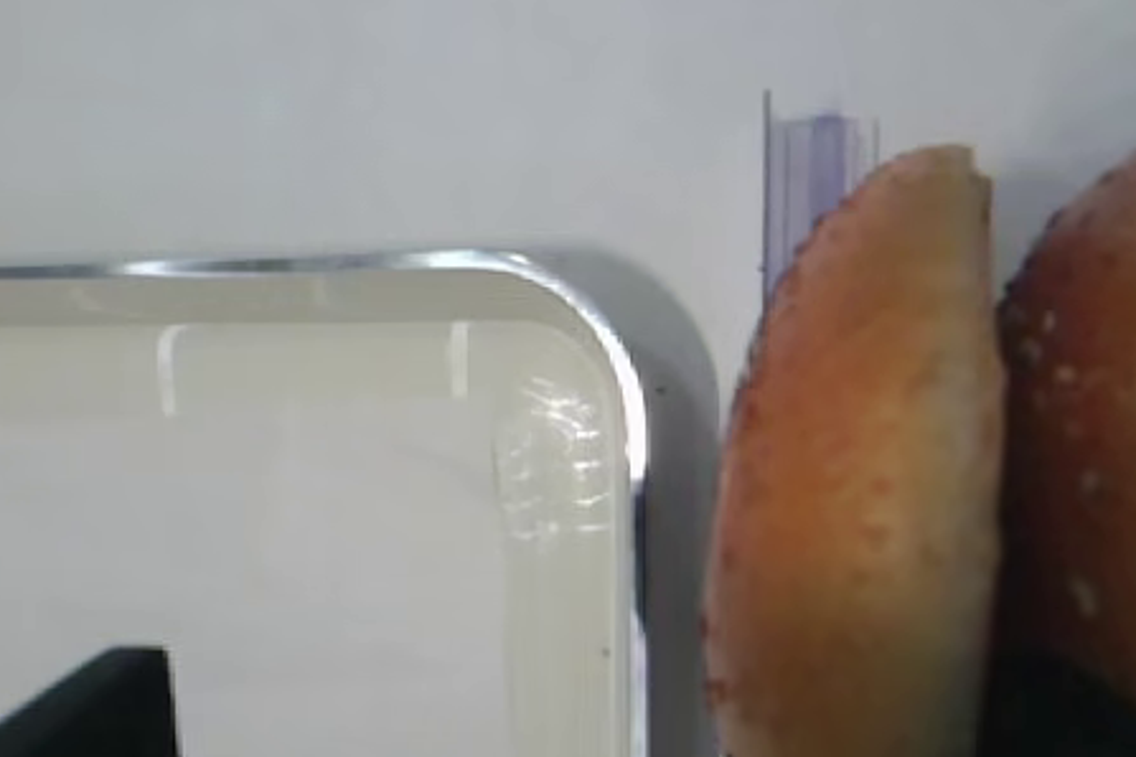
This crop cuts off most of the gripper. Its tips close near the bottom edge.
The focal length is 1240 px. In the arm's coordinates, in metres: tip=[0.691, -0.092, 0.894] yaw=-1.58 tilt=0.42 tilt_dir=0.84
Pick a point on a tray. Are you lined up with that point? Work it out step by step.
Tray: at (351, 483)
Where the gripper would land: (750, 559)
Gap right in the picture ≈ -0.077 m
Gap up in the picture ≈ 0.010 m
Picture right, in the arm's axes = (cos(yaw), sin(yaw)) = (cos(-1.58), sin(-1.58)) = (-0.009, -1.000)
Picture up, in the arm's axes = (-sin(yaw), cos(yaw)) = (1.000, -0.009)
Move = gap right · picture right + gap up · picture up = -0.077 · (-0.009, -1.000) + 0.010 · (1.000, -0.009) = (0.011, 0.077) m
Goal = tip + move = (0.691, -0.092) + (0.011, 0.077) = (0.702, -0.015) m
Distance to move = √(0.011² + 0.077²) = 0.078 m
Lined up (within 0.02 m)? 0.078 ≥ 0.02, so no
